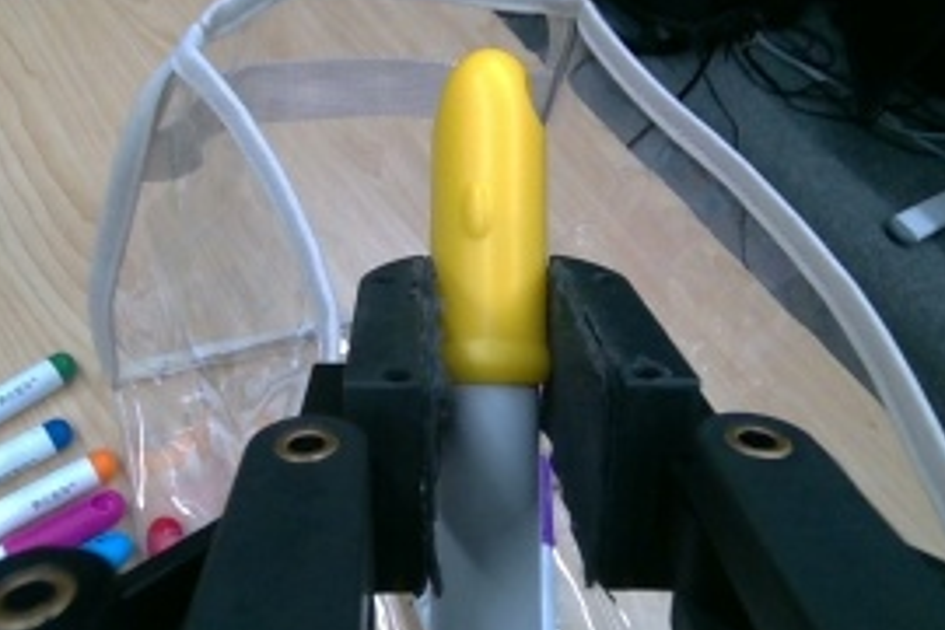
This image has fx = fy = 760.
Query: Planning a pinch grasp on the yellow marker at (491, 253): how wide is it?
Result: 1.6cm
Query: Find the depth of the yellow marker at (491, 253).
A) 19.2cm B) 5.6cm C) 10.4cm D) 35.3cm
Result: C) 10.4cm
